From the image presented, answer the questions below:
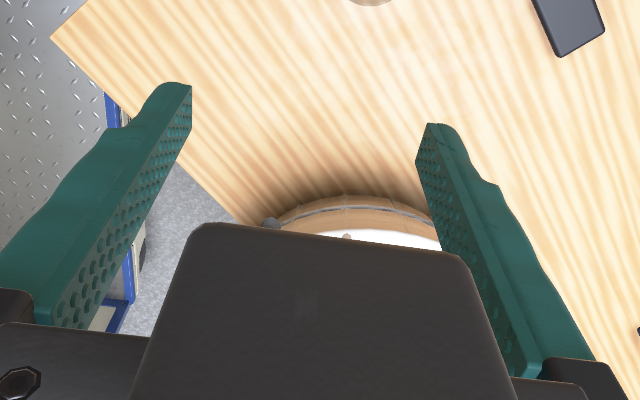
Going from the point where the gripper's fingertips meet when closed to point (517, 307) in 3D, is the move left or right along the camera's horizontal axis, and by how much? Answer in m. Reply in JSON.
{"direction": "right", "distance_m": 0.044}

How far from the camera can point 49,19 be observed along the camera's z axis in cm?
71.7

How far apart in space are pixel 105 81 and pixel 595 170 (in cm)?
59.0

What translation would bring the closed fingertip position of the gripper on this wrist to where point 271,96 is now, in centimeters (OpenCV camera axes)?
(-5.1, -9.0, 36.5)

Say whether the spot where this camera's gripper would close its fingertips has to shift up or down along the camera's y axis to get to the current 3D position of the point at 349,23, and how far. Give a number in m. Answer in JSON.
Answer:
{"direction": "up", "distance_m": 0.156}

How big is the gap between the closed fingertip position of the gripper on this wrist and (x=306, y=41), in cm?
35.9

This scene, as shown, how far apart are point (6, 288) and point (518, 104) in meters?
0.550

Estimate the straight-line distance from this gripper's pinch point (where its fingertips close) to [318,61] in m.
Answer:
0.363

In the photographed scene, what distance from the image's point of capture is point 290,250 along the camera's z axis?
1.90 inches

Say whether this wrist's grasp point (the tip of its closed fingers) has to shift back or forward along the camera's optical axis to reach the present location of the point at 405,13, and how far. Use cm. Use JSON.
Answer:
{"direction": "forward", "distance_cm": 31.3}

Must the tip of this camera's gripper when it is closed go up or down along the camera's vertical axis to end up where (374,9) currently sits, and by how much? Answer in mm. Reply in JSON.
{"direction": "up", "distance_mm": 167}

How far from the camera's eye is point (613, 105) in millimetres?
534

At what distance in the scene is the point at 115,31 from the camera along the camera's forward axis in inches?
19.37

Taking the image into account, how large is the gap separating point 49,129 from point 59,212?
85.0cm

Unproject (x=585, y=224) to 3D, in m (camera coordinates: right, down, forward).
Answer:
(0.356, 0.033, 0.631)

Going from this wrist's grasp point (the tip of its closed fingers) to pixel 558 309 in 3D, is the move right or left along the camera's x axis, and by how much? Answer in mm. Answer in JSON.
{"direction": "right", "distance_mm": 52}

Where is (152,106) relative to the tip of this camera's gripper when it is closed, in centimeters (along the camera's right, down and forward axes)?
(-4.6, -0.1, -2.7)

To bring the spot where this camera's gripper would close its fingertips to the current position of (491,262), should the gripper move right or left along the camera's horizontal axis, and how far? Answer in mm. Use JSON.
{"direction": "right", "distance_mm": 42}

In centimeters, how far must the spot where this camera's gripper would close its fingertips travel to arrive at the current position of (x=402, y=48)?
37.1

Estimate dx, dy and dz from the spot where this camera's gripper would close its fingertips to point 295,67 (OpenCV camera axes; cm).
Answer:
(-2.3, -11.8, 34.6)
